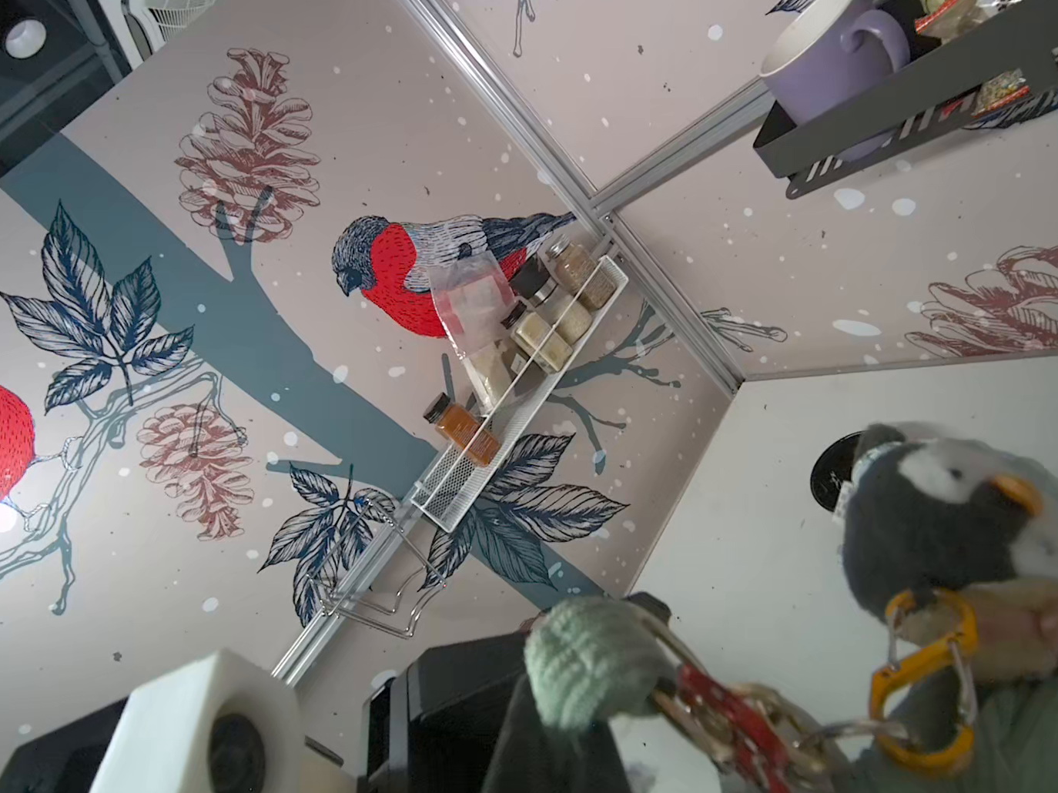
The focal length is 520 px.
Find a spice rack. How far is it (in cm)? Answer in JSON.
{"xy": [918, 106], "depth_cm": 37.8}
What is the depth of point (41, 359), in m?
0.58
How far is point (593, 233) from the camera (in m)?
0.90
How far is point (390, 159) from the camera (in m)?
0.76
